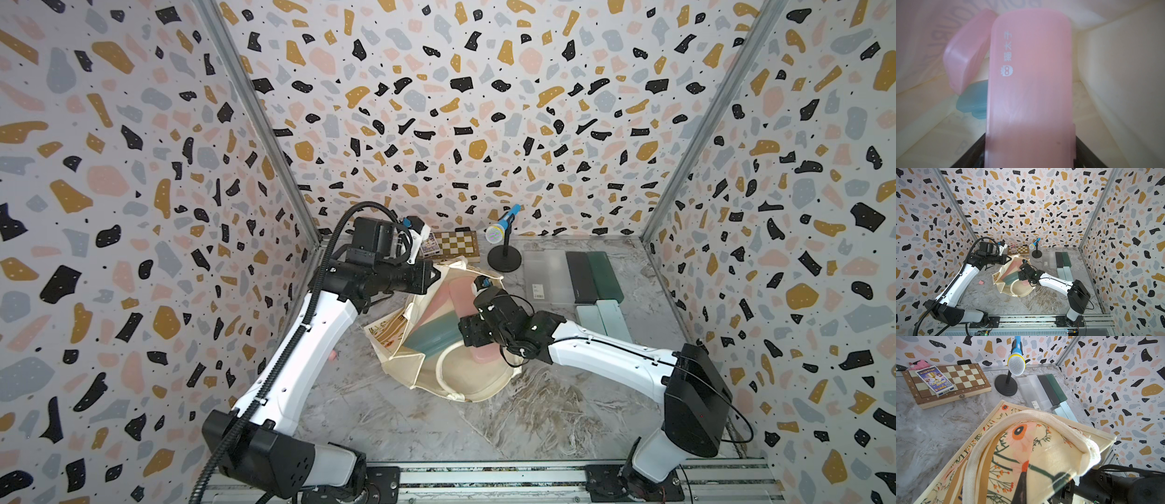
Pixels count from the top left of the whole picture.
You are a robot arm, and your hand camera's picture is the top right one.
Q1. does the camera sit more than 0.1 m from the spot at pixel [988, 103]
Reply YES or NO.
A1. NO

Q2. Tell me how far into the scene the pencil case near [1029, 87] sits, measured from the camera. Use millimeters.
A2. 75 mm

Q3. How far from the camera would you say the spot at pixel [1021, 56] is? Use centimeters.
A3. 7.7 cm

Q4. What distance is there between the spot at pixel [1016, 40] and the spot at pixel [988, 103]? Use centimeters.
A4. 5.3 cm

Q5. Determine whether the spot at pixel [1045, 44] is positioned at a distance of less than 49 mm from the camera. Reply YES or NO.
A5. NO

